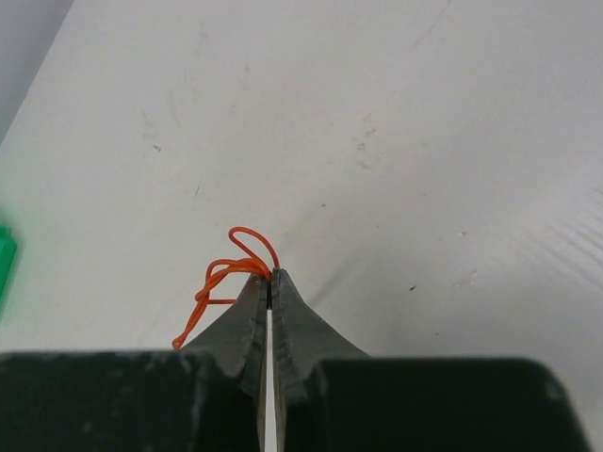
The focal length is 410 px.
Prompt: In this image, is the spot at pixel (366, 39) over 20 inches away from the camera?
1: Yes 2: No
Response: 2: No

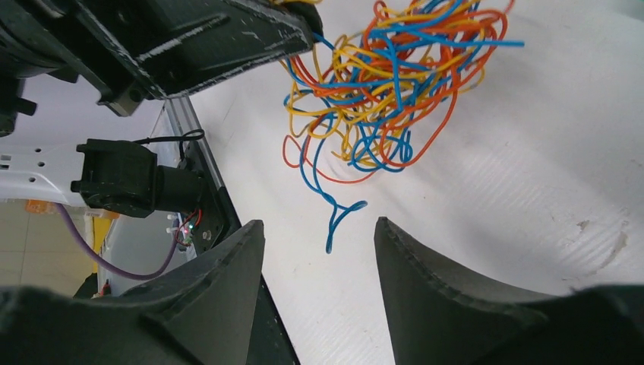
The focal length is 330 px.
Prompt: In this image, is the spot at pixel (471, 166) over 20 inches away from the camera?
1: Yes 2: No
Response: 2: No

